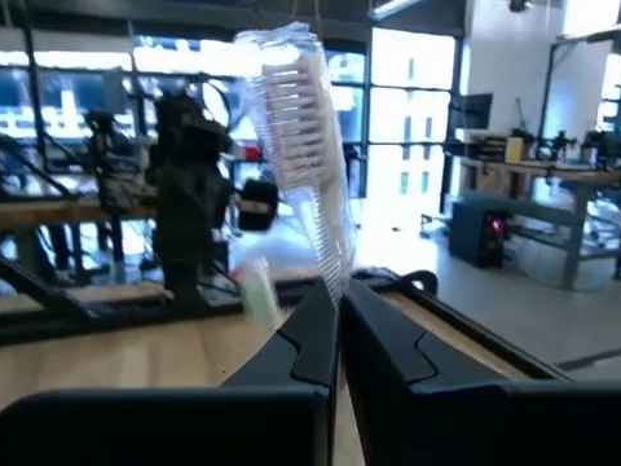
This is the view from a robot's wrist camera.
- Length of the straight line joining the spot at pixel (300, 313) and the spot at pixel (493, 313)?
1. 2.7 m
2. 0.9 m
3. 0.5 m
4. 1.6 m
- 1
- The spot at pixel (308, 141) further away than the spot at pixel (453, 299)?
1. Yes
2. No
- 2
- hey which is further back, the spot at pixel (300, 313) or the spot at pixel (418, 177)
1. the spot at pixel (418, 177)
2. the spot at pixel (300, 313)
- 1
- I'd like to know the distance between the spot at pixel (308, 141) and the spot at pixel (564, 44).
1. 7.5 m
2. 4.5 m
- 2
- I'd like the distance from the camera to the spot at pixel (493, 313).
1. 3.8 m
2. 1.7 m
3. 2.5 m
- 3
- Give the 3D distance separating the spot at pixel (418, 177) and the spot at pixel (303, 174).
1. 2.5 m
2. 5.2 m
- 2
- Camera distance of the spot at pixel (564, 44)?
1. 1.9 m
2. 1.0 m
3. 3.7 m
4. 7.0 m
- 3
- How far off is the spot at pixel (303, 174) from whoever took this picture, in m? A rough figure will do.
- 0.1 m.
